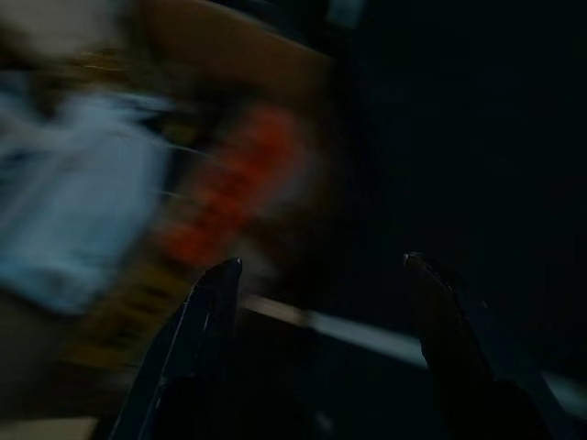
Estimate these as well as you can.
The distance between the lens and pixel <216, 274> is 10.1 centimetres.
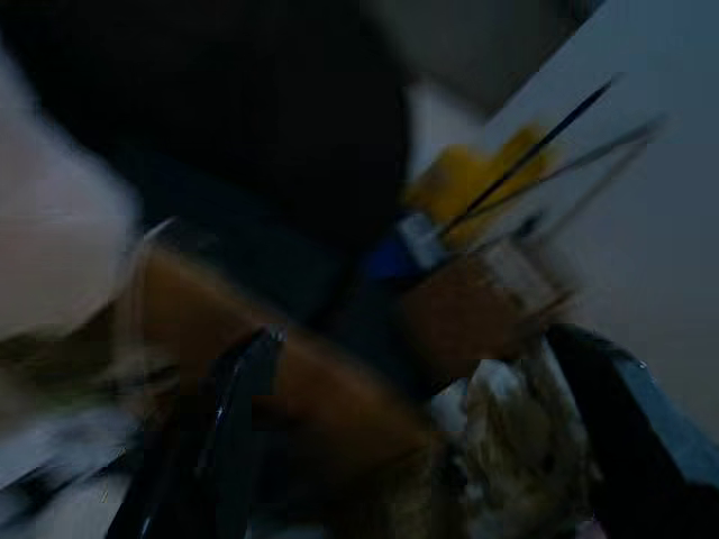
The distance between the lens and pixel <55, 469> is 27.2 centimetres.
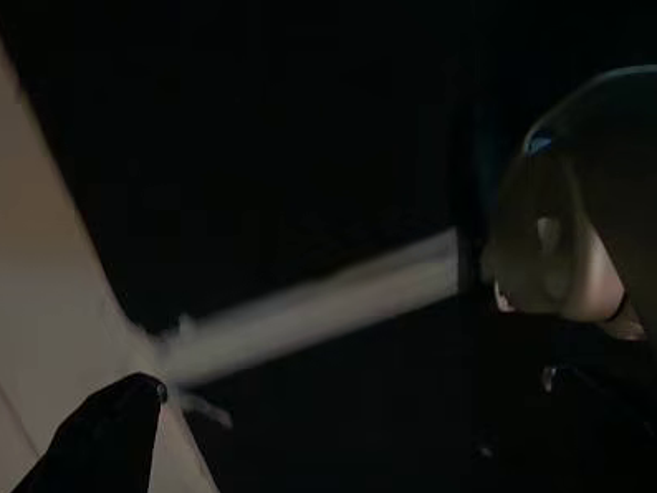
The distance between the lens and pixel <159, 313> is 62.0 centimetres.
